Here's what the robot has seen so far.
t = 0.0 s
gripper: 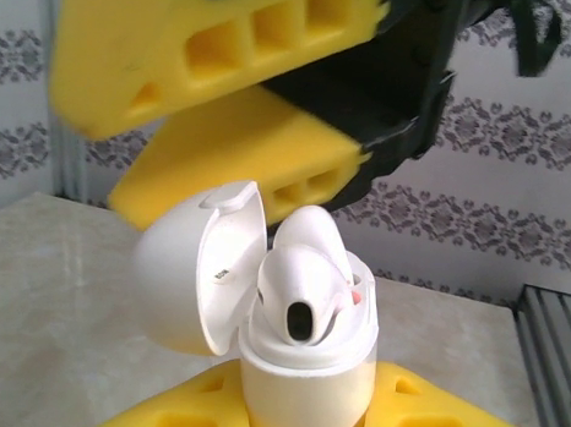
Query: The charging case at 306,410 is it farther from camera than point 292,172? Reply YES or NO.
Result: NO
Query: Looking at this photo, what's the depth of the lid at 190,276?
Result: About 0.063 metres
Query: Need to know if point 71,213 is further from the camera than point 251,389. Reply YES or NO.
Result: YES
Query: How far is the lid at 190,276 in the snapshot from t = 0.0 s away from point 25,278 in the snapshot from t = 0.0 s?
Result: About 0.560 metres
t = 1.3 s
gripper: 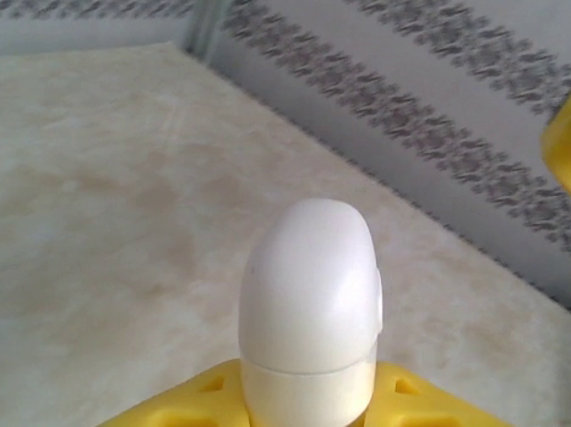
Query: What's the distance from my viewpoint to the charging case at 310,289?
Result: About 0.064 metres
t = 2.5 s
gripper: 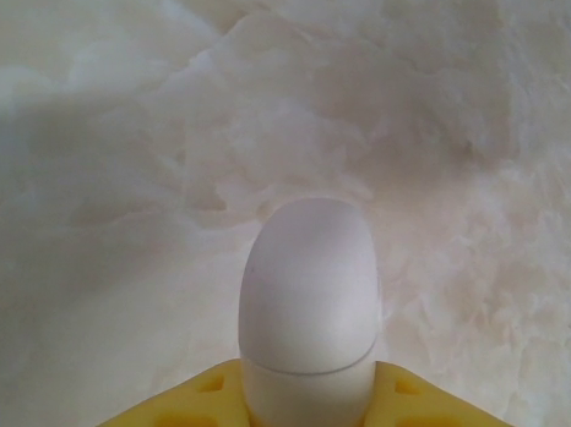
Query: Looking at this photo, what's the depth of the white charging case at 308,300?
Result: About 0.063 metres
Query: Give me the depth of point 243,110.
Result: About 0.189 metres
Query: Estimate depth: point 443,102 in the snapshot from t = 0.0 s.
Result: About 0.147 metres
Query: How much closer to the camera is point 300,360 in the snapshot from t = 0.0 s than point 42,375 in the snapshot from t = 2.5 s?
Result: 0.066 metres
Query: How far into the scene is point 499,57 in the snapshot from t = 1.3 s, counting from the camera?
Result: About 0.608 metres
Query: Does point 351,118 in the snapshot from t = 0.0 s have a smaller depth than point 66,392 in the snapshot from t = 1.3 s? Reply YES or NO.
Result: YES
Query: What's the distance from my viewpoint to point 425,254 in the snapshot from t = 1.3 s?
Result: About 0.569 metres
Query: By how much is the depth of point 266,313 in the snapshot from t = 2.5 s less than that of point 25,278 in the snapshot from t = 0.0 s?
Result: 0.479 metres
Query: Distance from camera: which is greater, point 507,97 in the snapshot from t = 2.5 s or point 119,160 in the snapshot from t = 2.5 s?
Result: Point 507,97 in the snapshot from t = 2.5 s
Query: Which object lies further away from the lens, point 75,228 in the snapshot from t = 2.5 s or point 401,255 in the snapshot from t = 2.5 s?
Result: Point 401,255 in the snapshot from t = 2.5 s
